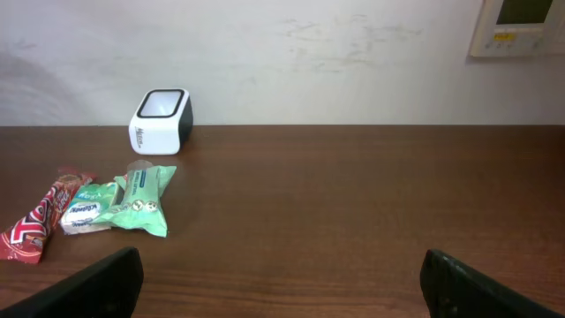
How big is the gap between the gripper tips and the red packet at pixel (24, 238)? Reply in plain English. The distance from the fingertips to the red packet at pixel (24, 238) is 358 mm.
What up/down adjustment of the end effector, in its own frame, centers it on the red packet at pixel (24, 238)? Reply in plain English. The gripper's vertical error to the red packet at pixel (24, 238), expressed in its own frame, is 138 mm down.
